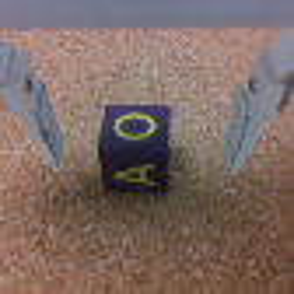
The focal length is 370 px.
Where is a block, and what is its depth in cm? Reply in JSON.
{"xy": [134, 152], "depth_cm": 17.9}
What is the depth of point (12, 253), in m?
0.179
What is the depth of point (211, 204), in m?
0.197
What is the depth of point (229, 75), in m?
0.275
